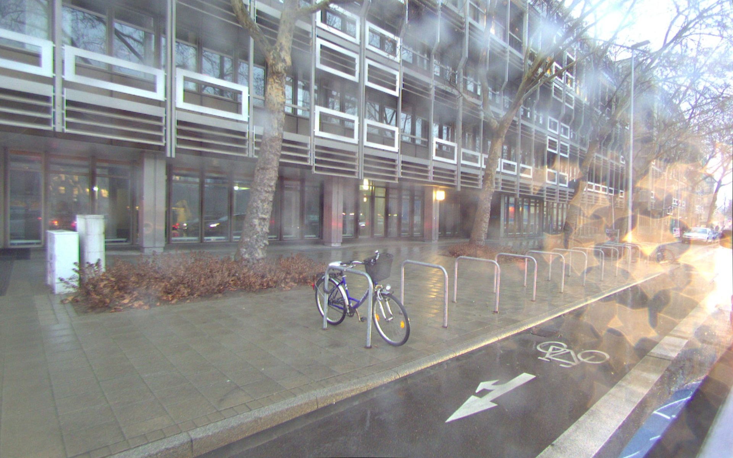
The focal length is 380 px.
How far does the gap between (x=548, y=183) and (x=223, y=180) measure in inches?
940

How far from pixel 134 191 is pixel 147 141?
4.34m

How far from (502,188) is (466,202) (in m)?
4.49

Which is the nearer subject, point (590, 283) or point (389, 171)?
point (590, 283)

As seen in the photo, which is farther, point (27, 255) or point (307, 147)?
point (307, 147)

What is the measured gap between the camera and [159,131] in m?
10.7

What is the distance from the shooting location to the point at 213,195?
89.4 feet

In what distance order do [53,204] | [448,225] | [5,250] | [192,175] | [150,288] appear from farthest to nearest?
[448,225] → [192,175] → [53,204] → [5,250] → [150,288]

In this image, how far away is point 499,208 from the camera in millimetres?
26967

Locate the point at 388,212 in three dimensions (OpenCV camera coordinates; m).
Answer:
(1.66, -0.75, 23.28)

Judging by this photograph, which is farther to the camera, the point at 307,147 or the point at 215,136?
the point at 307,147

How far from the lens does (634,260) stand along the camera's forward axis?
15.2 m

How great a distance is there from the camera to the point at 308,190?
1935 cm

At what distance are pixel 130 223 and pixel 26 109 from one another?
5.17 m

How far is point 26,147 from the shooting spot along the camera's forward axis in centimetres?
1189

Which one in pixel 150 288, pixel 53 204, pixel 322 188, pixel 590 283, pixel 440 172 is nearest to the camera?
pixel 150 288

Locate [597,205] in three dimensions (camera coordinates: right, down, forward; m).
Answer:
(26.34, -2.04, 42.31)

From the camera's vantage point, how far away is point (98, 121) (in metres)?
9.79

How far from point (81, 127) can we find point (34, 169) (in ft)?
11.3

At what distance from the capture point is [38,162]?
12190 mm

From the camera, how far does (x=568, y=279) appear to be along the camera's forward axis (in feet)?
32.9

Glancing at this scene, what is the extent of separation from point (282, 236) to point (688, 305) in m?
14.9

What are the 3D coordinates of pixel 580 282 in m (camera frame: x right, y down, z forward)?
(5.61, 1.43, 9.73)
